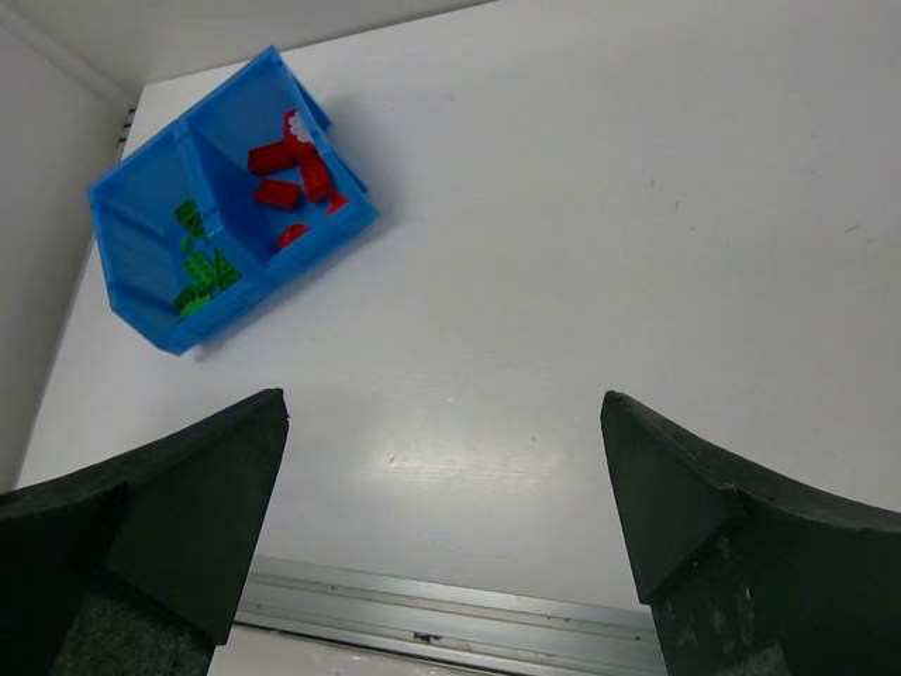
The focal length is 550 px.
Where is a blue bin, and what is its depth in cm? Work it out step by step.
Pixel: (194, 161)
Opposite edges: (108, 293), (324, 131)
Size in the image = sqrt((324 - 108)^2 + (293 - 131)^2) = 270 px
Physical size ≈ 30.7 cm
Depth = focal length * physical size / size in the image = 550 * 30.7 / 270 = 62.5 cm
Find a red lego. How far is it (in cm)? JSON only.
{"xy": [276, 193], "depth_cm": 70.2}
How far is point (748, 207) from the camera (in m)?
0.52
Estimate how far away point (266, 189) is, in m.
0.71
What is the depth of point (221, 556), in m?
0.11
